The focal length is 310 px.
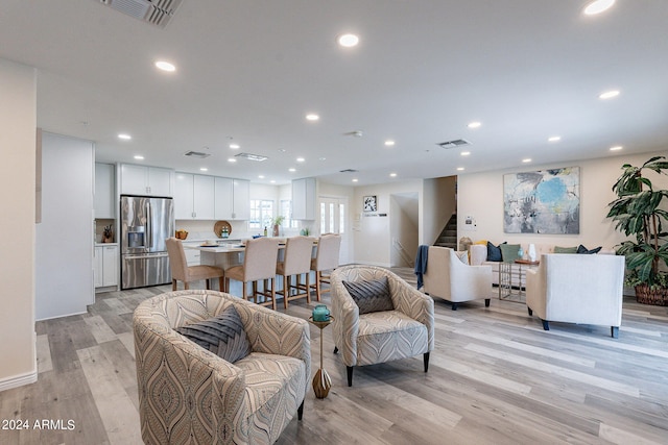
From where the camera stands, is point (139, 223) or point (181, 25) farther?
point (139, 223)

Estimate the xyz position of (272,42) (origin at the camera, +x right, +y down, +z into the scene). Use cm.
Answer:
(-41, -121, 210)

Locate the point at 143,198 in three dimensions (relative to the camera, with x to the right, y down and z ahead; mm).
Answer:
(-3768, -475, 6176)

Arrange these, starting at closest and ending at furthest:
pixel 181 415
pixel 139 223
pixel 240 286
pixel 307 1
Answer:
1. pixel 181 415
2. pixel 307 1
3. pixel 240 286
4. pixel 139 223

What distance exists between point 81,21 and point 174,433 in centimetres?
236

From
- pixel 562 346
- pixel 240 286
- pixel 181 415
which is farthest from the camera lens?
pixel 240 286

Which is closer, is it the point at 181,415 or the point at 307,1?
the point at 181,415

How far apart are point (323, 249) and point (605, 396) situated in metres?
3.73

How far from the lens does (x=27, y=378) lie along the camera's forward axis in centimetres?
246

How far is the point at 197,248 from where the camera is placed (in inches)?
182

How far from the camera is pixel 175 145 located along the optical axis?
4.73m

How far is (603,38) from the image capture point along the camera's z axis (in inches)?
80.0

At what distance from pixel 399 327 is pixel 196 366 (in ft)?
5.34

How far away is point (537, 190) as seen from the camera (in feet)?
20.7

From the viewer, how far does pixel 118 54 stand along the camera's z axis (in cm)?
225

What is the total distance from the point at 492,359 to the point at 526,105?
2.52 meters

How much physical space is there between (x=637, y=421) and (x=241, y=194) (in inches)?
307

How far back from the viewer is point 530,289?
405cm

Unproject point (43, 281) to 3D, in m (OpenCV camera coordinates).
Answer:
(-3.84, 0.79, 4.13)

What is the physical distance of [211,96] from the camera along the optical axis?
2.97m

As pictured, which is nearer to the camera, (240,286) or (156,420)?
(156,420)

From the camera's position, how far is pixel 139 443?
5.90ft

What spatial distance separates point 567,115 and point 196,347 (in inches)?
164
